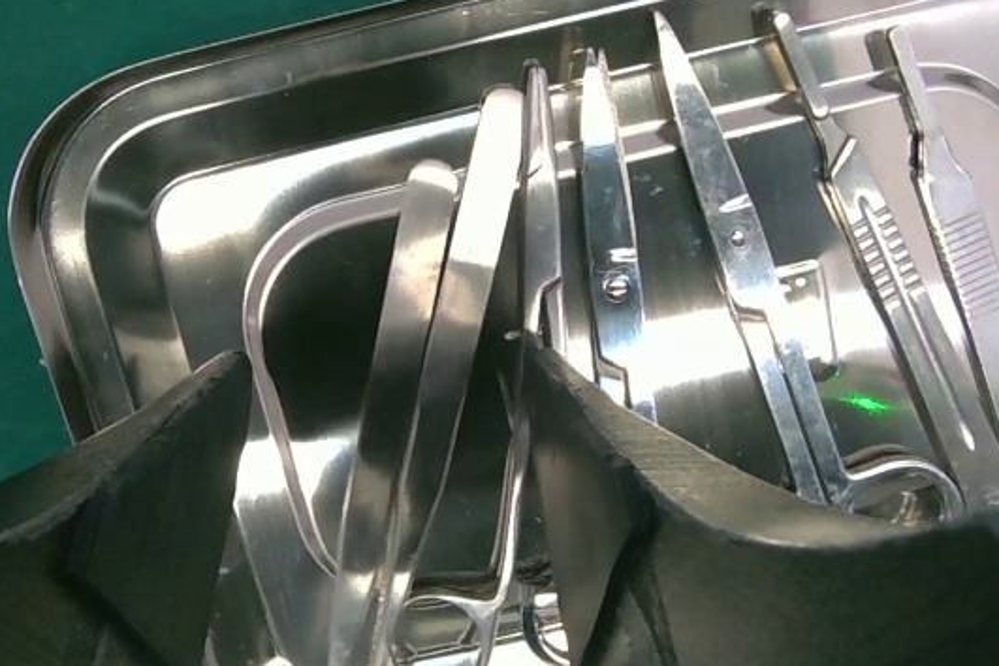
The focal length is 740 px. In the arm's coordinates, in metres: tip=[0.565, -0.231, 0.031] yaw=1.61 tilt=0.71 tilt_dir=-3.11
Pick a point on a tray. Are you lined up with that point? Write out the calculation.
Tray: pixel (164, 174)
Going straight down, the gripper lands at: (390, 353)
Gap right in the picture ≈ -0.046 m
Gap up in the picture ≈ 0.037 m
Picture right, in the arm's axes = (cos(yaw), sin(yaw)) = (cos(1.61), sin(1.61)) = (-0.039, 0.999)
Picture up, in the arm's axes = (-sin(yaw), cos(yaw)) = (-0.999, -0.039)
Move = gap right * picture right + gap up * picture up = -0.046 * (-0.039, 0.999) + 0.037 * (-0.999, -0.039) = (-0.035, -0.047) m
New position = tip + move = (0.565, -0.231) + (-0.035, -0.047) = (0.530, -0.278) m
Distance to move = sqrt((-0.035)^2 + (-0.047)^2) = 0.059 m
Lined up (within 0.02 m)? 0.059 >= 0.02, so no
